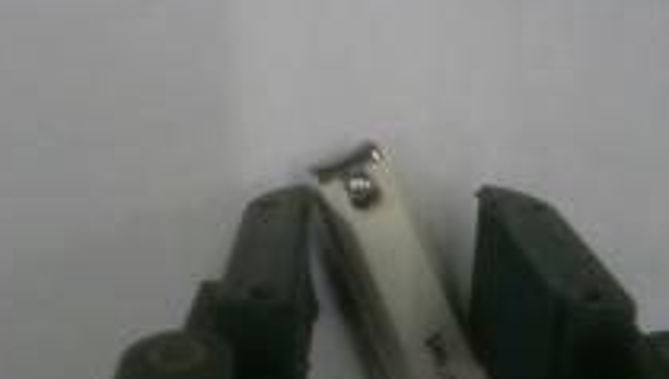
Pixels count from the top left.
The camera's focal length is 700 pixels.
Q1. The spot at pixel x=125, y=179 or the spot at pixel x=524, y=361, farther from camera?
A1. spot at pixel x=125, y=179

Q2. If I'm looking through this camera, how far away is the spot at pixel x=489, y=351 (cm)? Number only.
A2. 8.7

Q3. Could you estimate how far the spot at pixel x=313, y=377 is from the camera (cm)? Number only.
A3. 11.0

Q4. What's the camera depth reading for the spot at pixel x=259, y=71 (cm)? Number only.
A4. 11.4

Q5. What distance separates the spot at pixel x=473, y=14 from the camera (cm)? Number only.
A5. 11.7

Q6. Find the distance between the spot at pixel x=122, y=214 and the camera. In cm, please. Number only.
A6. 11.0

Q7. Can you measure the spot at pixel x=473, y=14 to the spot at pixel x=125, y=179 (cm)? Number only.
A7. 6.3

